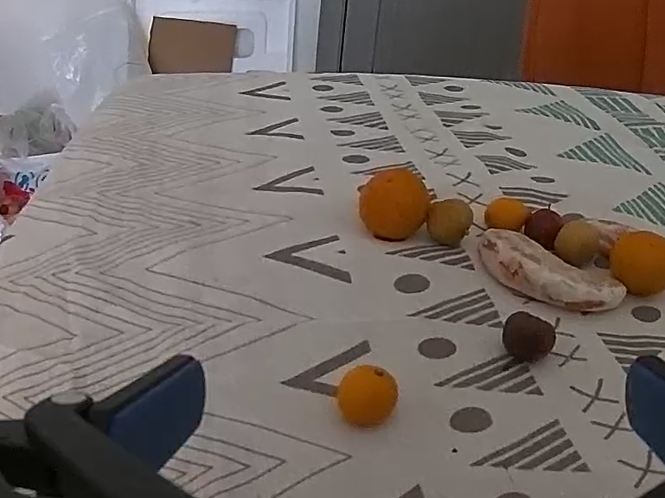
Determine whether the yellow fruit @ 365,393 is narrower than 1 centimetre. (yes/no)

no

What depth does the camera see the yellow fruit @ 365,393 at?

25 centimetres, roughly.

